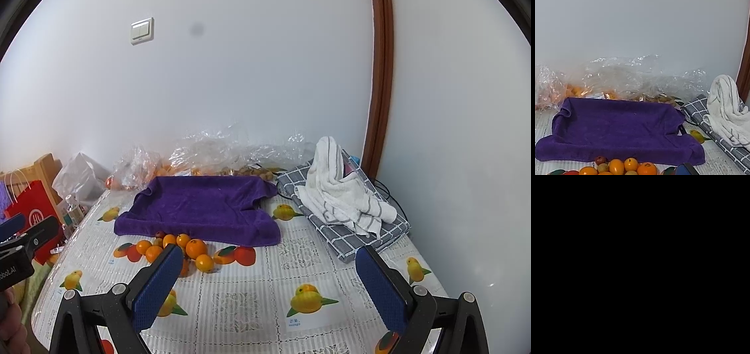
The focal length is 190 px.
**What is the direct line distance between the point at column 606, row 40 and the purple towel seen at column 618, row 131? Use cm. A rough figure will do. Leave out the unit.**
31

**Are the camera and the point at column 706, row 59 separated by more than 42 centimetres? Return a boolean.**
True

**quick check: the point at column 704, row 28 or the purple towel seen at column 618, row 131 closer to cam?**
purple towel seen at column 618, row 131

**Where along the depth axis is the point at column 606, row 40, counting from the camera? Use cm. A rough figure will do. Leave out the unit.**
62

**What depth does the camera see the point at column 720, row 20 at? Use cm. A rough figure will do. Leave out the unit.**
69

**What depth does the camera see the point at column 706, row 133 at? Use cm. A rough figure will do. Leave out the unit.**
55

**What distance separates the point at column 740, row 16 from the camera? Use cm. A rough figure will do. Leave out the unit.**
70

